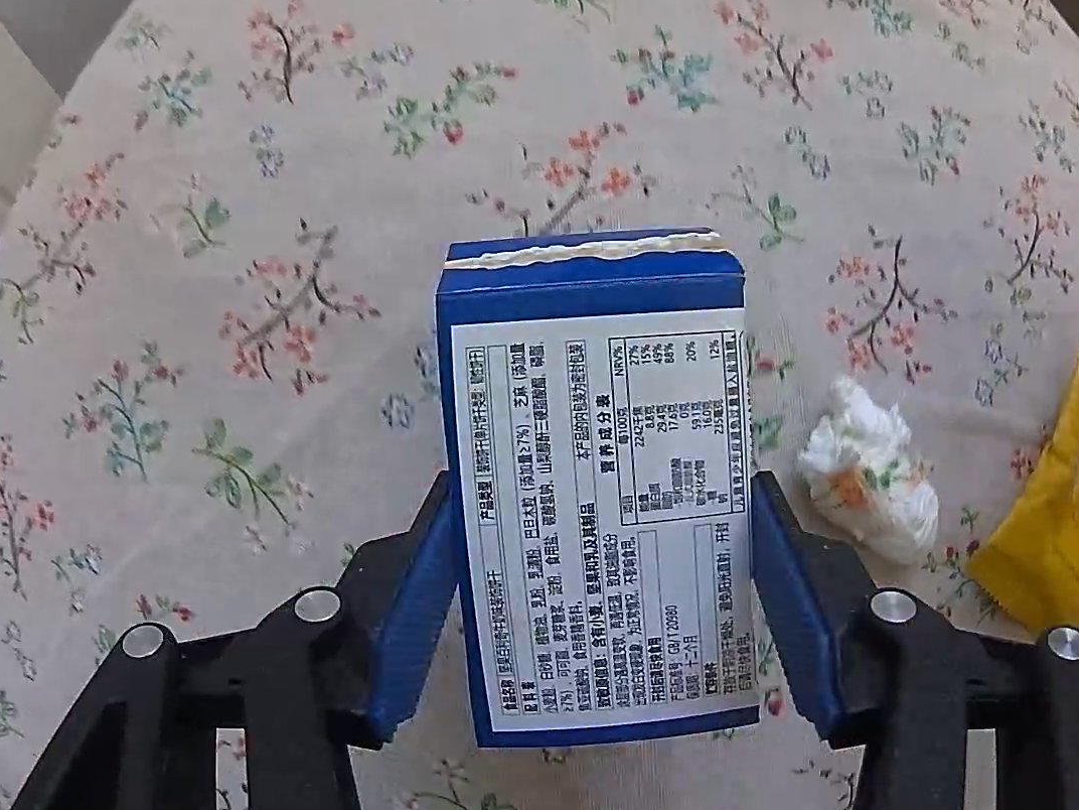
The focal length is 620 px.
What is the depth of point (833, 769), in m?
0.13
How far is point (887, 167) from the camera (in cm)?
18.6
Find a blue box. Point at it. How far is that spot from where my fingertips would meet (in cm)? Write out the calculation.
Where the fingertips would meet: at (608, 497), depth: about 13.1 cm
Blue box: at (601, 484), depth: about 10.7 cm
Ahead = object depth - fingertip depth = 10.7 - 13.1 = -2.4 cm
Right of the fingertips: about -0.1 cm
Down from the fingertips: about -0.9 cm
Straight-line distance = sqrt(ahead^2 + right^2 + down^2) = sqrt((-2.4)^2 + (-0.1)^2 + (-0.9)^2) = 2.6 cm
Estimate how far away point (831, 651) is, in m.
0.07
